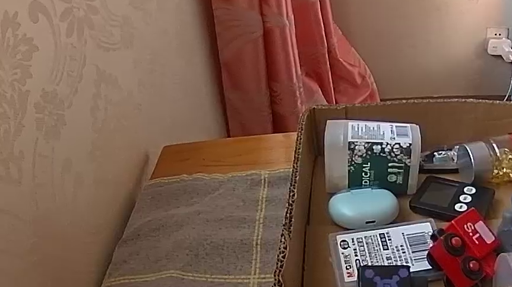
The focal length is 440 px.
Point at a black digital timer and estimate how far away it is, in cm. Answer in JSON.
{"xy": [441, 197], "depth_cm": 38.4}
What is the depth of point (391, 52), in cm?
145.6
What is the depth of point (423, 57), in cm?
147.2
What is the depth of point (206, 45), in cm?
84.2
